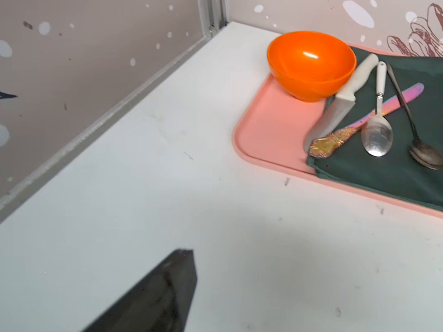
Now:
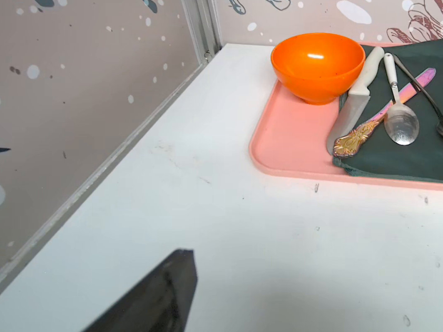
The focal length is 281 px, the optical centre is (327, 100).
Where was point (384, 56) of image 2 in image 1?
[378, 64]
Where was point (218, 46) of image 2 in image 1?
[224, 22]
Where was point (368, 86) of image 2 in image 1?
[355, 93]
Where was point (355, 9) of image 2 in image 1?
[360, 11]
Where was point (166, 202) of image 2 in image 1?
[151, 170]
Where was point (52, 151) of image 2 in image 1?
[54, 102]
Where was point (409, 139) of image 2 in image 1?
[381, 151]
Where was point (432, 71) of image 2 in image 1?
[420, 87]
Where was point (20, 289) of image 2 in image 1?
[16, 224]
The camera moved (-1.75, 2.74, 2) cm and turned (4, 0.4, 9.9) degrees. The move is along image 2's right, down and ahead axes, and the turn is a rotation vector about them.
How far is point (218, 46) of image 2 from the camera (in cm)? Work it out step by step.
In image 1: (224, 22)
Lens distortion: small, but non-square pixels can throw off triangulation
Depth by eye ~ 53.5 cm
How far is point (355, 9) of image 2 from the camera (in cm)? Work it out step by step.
In image 1: (360, 11)
Lens distortion: small, but non-square pixels can throw off triangulation
Depth by eye ~ 48.8 cm
